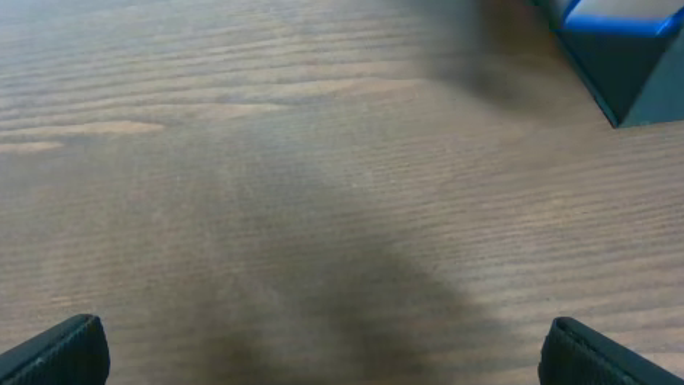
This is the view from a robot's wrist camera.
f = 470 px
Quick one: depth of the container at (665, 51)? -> Somewhere near 8.8 in.
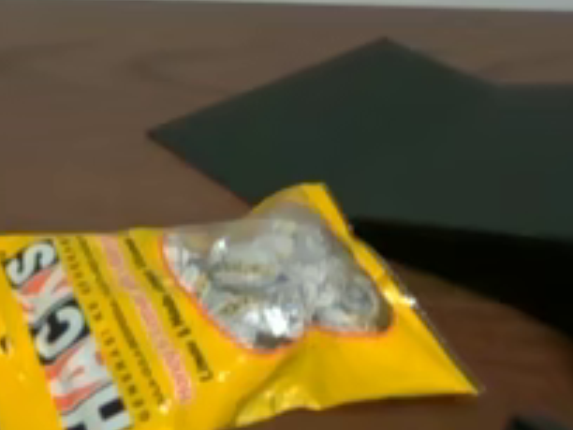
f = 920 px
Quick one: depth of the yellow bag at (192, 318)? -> Somewhere near 12.2 in.
